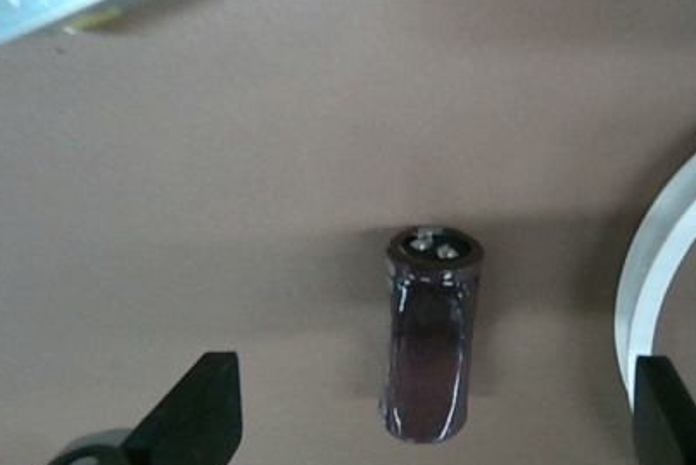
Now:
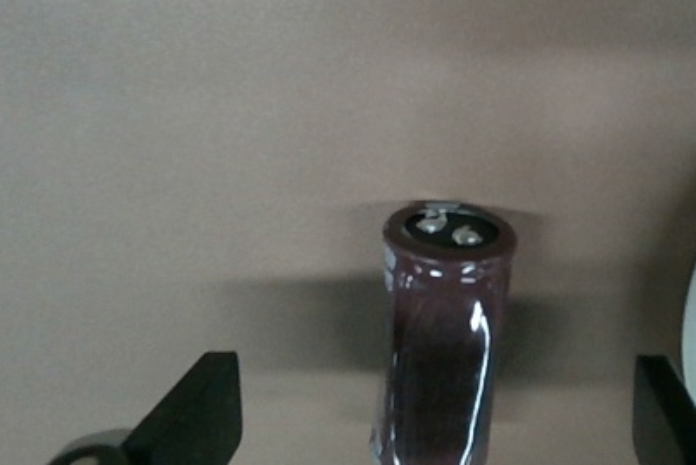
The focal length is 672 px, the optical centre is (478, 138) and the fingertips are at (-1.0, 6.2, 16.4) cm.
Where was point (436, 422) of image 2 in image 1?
[426, 390]
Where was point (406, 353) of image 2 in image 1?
[403, 339]
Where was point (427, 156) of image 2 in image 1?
[419, 192]
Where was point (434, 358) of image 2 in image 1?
[423, 342]
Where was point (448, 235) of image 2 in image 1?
[433, 252]
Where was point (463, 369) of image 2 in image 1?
[445, 350]
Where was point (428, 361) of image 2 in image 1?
[419, 345]
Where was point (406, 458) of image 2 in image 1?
[404, 417]
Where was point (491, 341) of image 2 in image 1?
[465, 328]
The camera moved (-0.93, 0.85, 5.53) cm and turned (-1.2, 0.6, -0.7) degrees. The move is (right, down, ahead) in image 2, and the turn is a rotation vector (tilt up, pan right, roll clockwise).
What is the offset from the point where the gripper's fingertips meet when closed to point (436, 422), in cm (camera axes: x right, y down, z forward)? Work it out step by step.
Same point in image 1: (426, 390)
Lens distortion: small
With the camera's turn undone = (426, 390) rotated by (1.2, -0.6, 0.7) degrees = (416, 374)
Disparity in y = 374 − 422 = -48 px
Pixels from centre = 374 − 138 = 236 px
Depth = (focal length × move down − pixels from centre × move ahead) / disparity = (672 × 0.85 − 236 × 5.53) / (-48) = (571.2 − 1305.08) / (-48) = -733.88 / (-48) = 15.3 cm
Right of the camera = (x − centre x) × depth / focal length = (436 − 478) × 15.3 / 672 = -1.0 cm
Down from the camera = (y − centre y) × depth / focal length = (422 − 138) × 15.3 / 672 = 6.5 cm
Offset = (right, down, depth) − fingertips = (-1.0, 6.5, 15.3) − (-1.0, 6.2, 16.4) = (0.0, 0.3, -1.1) cm
Between the fingers? yes
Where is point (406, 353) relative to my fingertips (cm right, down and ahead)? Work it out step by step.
Same point in image 1: (403, 339)
Lens distortion: small
With the camera's turn undone = (403, 339) rotated by (1.2, -0.6, 0.7) degrees = (394, 323)
Disparity in y = 323 − 353 = -30 px
Pixels from centre = 323 − 138 = 185 px
Depth = (focal length × move down − pixels from centre × move ahead) / disparity = (672 × 0.85 − 185 × 5.53) / (-30) = (571.2 − 1023.05) / (-30) = -451.85 / (-30) = 15.1 cm
Right of the camera = (x − centre x) × depth / focal length = (406 − 478) × 15.1 / 672 = -1.6 cm
Down from the camera = (y − centre y) × depth / focal length = (353 − 138) × 15.1 / 672 = 4.8 cm
Offset = (right, down, depth) − fingertips = (-1.6, 4.8, 15.1) − (-1.0, 6.2, 16.4) = (-0.6, -1.4, -1.3) cm
Between the fingers? maybe
